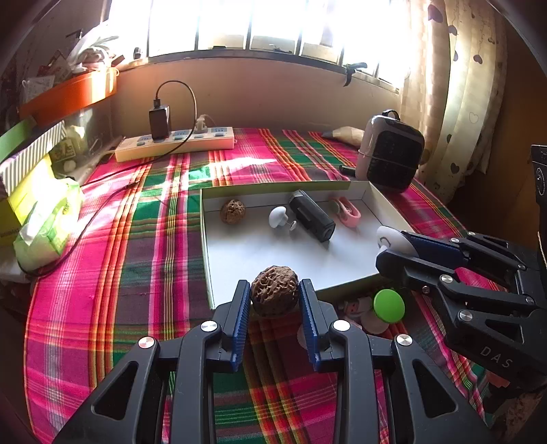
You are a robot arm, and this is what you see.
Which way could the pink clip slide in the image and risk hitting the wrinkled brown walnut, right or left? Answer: left
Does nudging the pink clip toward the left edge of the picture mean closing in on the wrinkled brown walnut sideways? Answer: yes
